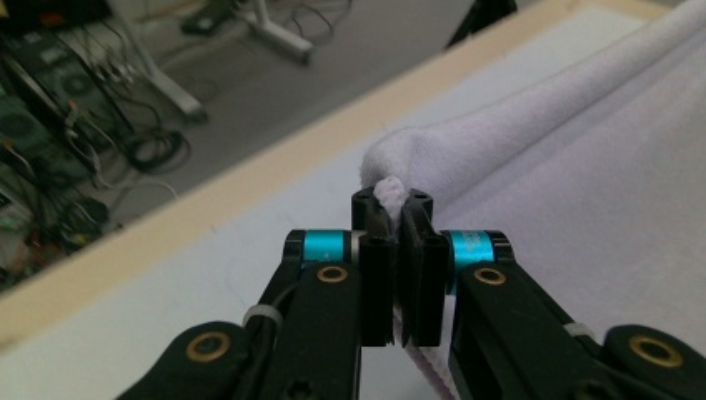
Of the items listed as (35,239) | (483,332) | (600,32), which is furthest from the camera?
(35,239)

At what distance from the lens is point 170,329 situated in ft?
0.875

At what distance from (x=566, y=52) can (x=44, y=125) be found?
1.434 meters

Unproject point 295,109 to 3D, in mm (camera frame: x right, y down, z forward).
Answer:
(-232, -365, 1451)

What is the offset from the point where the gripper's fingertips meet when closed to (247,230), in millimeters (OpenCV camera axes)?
(-102, 19, 203)

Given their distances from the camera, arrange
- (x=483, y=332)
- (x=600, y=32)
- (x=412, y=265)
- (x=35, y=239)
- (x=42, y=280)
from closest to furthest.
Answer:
(x=483, y=332) → (x=412, y=265) → (x=42, y=280) → (x=600, y=32) → (x=35, y=239)

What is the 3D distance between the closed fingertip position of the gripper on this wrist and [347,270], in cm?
4.3

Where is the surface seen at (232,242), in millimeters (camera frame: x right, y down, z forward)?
(-104, 36, 310)

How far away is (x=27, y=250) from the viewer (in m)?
1.103

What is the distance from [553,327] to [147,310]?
11.75 inches

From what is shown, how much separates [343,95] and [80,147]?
0.981m

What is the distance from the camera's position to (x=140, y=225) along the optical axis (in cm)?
35.1

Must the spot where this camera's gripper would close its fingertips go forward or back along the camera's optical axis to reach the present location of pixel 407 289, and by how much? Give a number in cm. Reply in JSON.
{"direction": "back", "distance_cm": 2.6}

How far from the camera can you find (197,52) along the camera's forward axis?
1.795 metres

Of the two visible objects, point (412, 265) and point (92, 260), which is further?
point (92, 260)

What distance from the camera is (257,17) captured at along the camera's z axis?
1781 millimetres

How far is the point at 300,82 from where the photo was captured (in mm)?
1561

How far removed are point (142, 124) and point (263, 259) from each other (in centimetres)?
145.4

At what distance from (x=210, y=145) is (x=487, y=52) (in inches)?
44.33

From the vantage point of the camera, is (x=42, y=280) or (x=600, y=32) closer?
(x=42, y=280)

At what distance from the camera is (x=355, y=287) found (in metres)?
0.068

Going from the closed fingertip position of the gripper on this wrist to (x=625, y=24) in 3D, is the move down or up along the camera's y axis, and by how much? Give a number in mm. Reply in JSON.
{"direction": "up", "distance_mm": 243}

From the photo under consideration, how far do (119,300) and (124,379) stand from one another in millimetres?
64

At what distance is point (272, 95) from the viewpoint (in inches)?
59.86

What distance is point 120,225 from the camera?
3.791 ft

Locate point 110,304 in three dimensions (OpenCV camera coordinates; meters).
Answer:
(-0.192, 0.082, 0.284)
